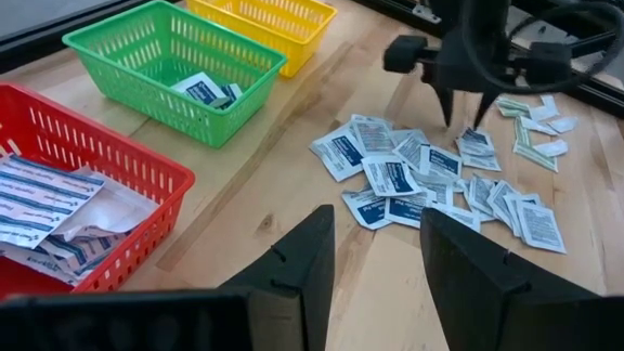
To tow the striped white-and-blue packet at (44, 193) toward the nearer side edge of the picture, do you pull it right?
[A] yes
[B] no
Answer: [B] no
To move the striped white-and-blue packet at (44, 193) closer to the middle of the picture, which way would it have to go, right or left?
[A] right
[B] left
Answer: [A] right
